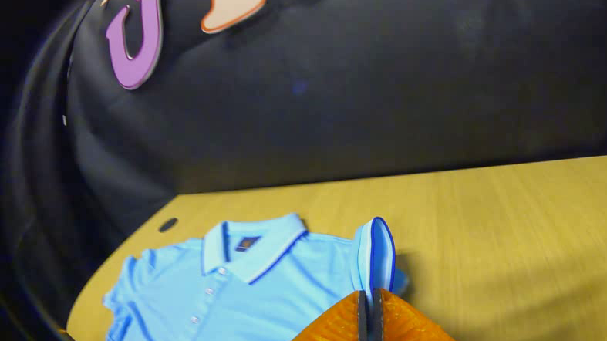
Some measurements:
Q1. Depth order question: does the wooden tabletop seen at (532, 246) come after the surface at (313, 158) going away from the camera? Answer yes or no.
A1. no

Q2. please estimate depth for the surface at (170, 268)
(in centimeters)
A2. 33.8 cm

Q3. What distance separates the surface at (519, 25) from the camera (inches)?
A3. 6.5 in

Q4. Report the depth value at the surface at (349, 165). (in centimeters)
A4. 38.9 cm

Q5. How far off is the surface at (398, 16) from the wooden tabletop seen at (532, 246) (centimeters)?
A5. 34.0 cm

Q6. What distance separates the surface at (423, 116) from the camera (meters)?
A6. 0.299 m

